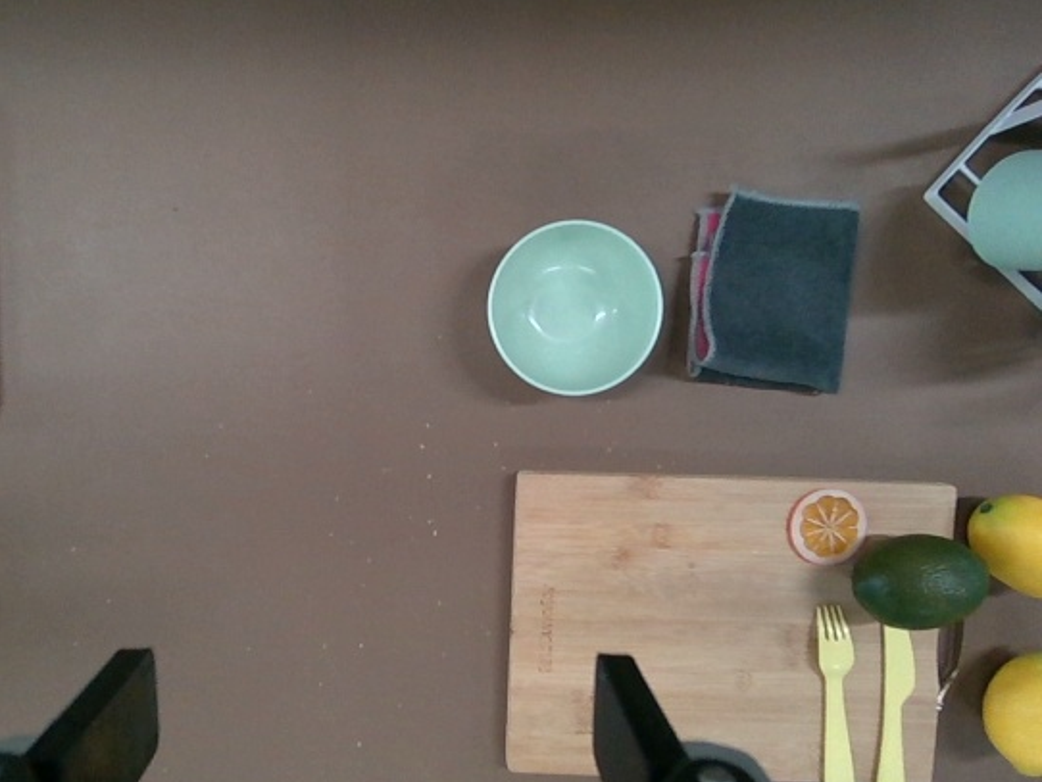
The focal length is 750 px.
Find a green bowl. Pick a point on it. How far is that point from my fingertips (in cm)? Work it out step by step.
Where the fingertips would meet: pixel (382, 671), depth ≈ 16.4 cm
Green bowl: pixel (573, 302), depth ≈ 54.8 cm
Forward = object depth - fingertip depth = 54.8 - 16.4 = 38.4 cm
Right of the fingertips ≈ 11.5 cm
Down from the fingertips ≈ -13.2 cm
Distance = √(forward² + right² + down²) = √(38.4² + 11.5² + (-13.2)²) = 42.2 cm
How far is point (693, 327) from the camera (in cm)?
54.2
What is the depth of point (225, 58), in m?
0.558
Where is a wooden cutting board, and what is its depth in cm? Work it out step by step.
Position in the image: (671, 571)
Edges: (726, 744), (735, 479)
Span in the image = √((735 - 726)² + (744 - 479)²) = 265 px
True span ≈ 20.8 cm
Depth = focal length · true span / span in the image = 750 · 20.8 / 265 = 58.9 cm
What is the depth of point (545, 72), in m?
0.551
